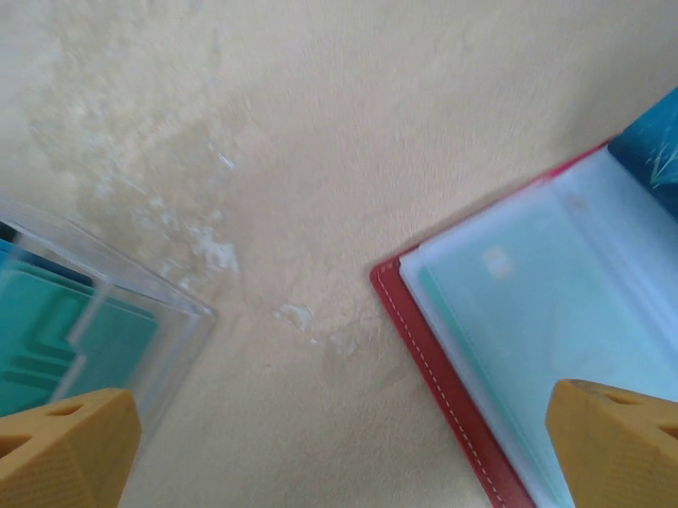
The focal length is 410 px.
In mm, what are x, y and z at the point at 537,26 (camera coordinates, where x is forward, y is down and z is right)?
(178, -98, 89)

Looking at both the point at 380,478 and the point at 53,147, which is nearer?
the point at 380,478

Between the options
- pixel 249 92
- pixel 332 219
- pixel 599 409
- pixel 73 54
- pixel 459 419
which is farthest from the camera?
pixel 73 54

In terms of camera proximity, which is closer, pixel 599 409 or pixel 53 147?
pixel 599 409

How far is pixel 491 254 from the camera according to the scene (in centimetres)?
14.9

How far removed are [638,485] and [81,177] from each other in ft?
0.770

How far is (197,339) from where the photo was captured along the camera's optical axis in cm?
17.0

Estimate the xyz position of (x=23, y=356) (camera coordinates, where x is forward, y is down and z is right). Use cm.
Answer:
(14.0, 3.6, -10.6)

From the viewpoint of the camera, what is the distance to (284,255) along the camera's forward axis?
0.570ft

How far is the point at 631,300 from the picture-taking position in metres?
0.139

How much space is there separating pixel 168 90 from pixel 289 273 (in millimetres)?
116

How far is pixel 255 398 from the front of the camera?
16.1 centimetres

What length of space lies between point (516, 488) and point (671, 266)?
0.300 feet

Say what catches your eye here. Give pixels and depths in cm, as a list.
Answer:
- tabletop (319, 127): 18.6 cm

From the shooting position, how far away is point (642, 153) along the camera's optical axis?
135mm

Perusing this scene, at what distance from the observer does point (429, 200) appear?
0.168m

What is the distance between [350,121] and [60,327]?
139 millimetres

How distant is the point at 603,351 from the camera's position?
13.6 centimetres
